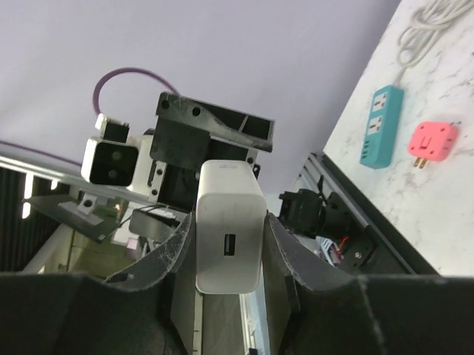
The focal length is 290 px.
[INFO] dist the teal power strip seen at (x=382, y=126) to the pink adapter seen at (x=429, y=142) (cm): 11.1
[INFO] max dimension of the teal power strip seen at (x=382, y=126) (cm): 16.4
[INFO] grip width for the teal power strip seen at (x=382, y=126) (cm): 5.7
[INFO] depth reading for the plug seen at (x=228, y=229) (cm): 12.9
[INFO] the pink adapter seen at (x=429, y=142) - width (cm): 6.4
